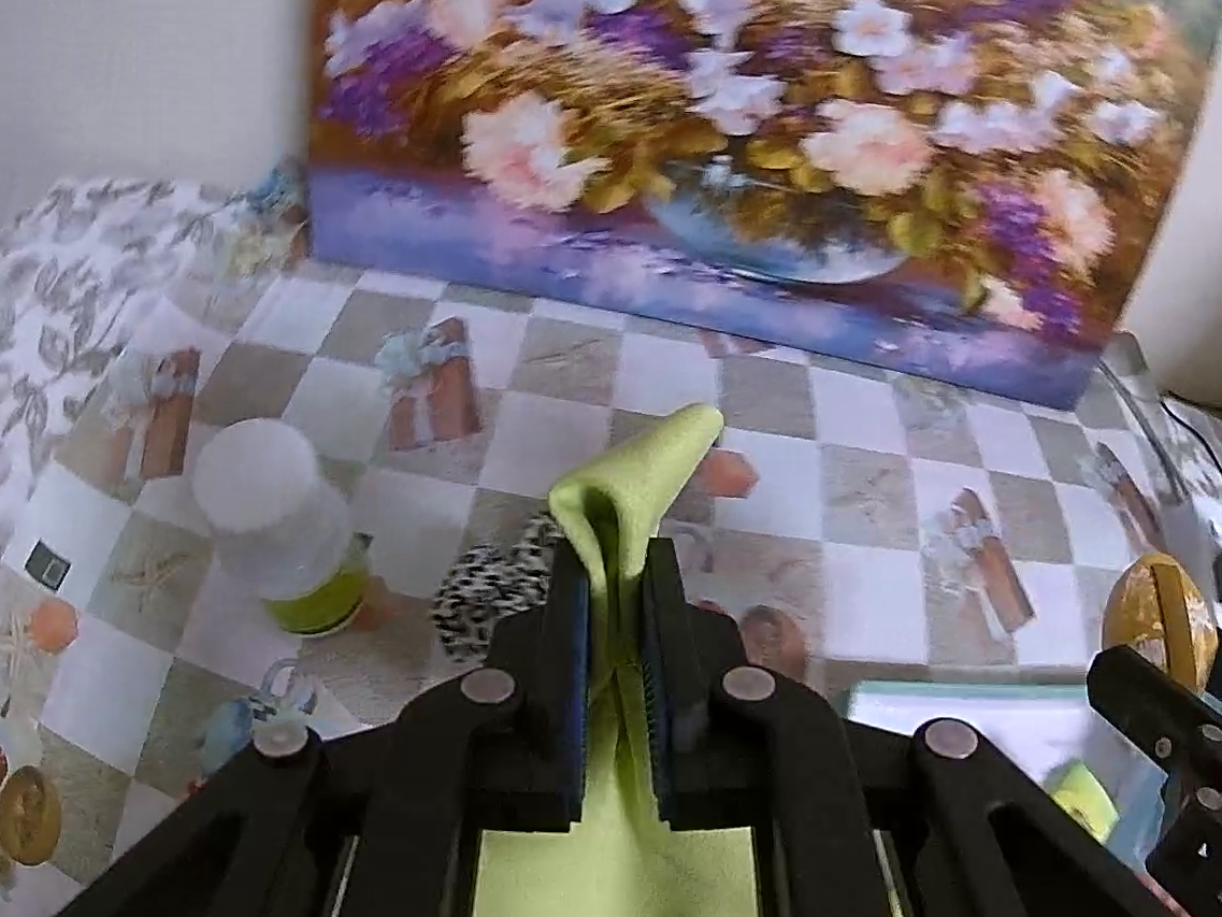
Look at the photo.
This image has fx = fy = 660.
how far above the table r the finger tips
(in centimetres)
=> approx. 17.5 cm
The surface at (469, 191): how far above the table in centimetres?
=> approx. 6.4 cm
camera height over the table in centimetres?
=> approx. 29.6 cm
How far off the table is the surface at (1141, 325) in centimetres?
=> approx. 3.7 cm
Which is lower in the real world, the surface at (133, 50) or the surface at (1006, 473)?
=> the surface at (1006, 473)
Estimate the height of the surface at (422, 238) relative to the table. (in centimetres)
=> approx. 2.8 cm
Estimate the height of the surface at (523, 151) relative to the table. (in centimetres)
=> approx. 9.5 cm
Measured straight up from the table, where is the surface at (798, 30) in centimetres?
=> approx. 19.7 cm
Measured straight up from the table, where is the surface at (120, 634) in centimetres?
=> approx. 0.0 cm
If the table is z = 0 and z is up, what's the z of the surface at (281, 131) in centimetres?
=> approx. 5.4 cm
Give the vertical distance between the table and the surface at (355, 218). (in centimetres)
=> approx. 3.6 cm
